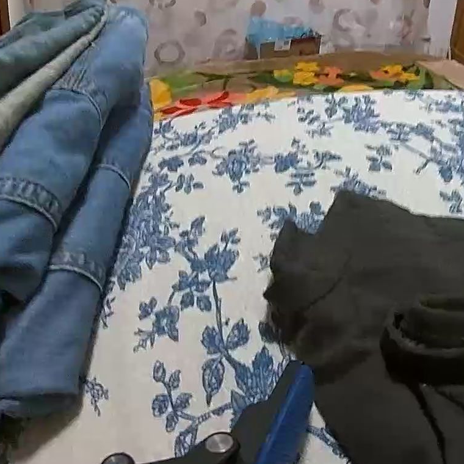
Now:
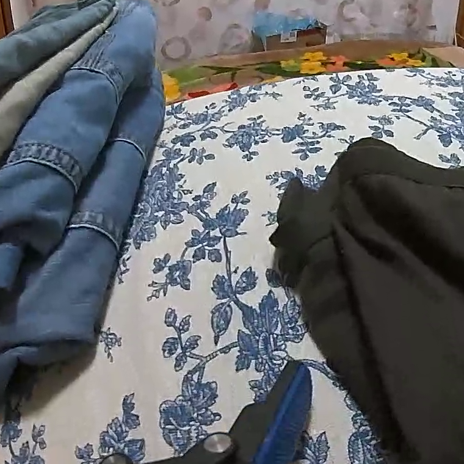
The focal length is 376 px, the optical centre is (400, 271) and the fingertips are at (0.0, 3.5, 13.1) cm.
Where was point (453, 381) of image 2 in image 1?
[456, 441]
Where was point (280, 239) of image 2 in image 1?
[274, 294]
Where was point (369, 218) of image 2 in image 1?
[370, 274]
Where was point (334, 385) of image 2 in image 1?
[334, 453]
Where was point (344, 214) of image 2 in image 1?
[342, 269]
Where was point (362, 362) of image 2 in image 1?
[363, 431]
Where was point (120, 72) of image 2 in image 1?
[104, 92]
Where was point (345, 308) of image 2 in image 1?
[344, 372]
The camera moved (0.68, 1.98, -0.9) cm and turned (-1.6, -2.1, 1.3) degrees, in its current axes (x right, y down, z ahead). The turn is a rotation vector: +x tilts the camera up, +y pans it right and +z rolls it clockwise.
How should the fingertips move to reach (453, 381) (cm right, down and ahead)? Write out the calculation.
In image 1: (456, 441)
Lens distortion: too large to triangulate
Depth by eye ≈ 11.7 cm
Right of the camera ≈ 1.7 cm
Down from the camera ≈ 3.6 cm
From the fingertips = (right, down, depth) − fingertips = (1.7, 3.6, 11.7) − (0.0, 3.5, 13.1) = (1.7, 0.1, -1.4) cm
Is that point where the fingertips would close? yes
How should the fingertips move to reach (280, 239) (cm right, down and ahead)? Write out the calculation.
In image 1: (274, 294)
Lens distortion: small
Corrected for the turn = (274, 294) rotated by (1.6, 2.1, -1.3) degrees = (290, 286)
Disparity in y = 286 − 239 = 47 px
Pixels from centre = 286 − 271 = 15 px
Depth = (focal length × move down − pixels from centre × move ahead) / disparity = (376 × 1.98 − 15 × (-0.9)) / 47 = (744.48 − (-13.5)) / 47 = 757.98 / 47 = 16.1 cm
Right of the camera ≈ -5.4 cm
Down from the camera ≈ -1.5 cm
From the fingertips = (right, down, depth) − fingertips = (-5.4, -1.5, 16.1) − (0.0, 3.5, 13.1) = (-5.4, -5.0, 3.0) cm
Is that point where the fingertips would close? no
